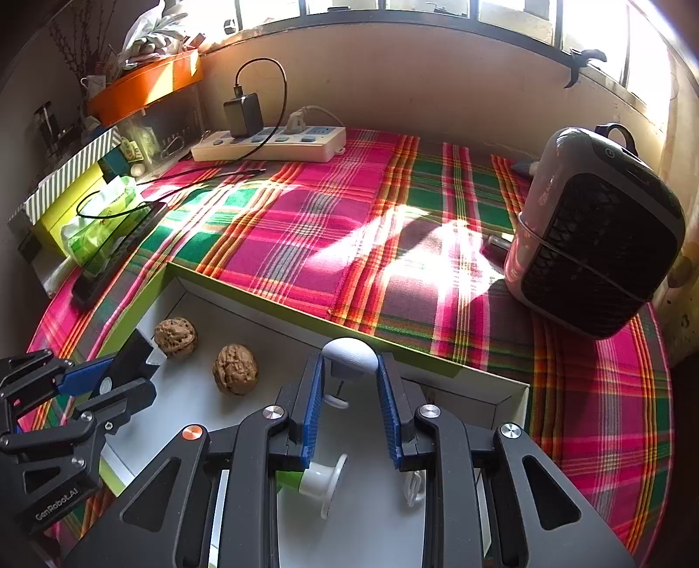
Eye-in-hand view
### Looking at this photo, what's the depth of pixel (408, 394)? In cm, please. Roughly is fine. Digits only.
9

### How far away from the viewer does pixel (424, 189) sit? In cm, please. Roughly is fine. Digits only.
27

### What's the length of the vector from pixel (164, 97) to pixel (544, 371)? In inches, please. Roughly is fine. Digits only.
25

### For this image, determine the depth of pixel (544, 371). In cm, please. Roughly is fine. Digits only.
14

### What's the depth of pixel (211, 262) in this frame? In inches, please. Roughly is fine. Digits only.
8

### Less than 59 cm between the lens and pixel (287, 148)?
yep

